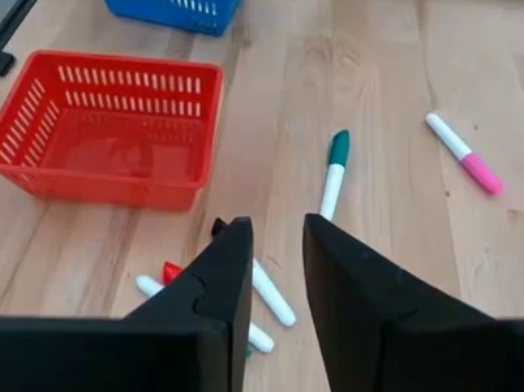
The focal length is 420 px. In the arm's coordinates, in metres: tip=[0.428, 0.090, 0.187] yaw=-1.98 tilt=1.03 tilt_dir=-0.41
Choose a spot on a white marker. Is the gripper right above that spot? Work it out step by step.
White marker: at (266, 344)
Where the gripper would land: (249, 379)
Offset right in the image: about 0.011 m
Offset up in the image: about 0.019 m
Image right, in the arm's axes = (cos(yaw), sin(yaw)) = (cos(-1.98), sin(-1.98)) = (-0.398, -0.917)
Image up, in the arm's axes = (-sin(yaw), cos(yaw)) = (0.917, -0.398)
Move = offset right * image right + offset up * image up = 0.011 * (-0.398, -0.917) + 0.019 * (0.917, -0.398) = (0.013, -0.018) m
New position = tip + move = (0.428, 0.090) + (0.013, -0.018) = (0.441, 0.072) m
Distance to move = sqrt(0.013^2 + (-0.018)^2) = 0.022 m
Lined up (within 0.02 m)? 0.022 >= 0.02, so no
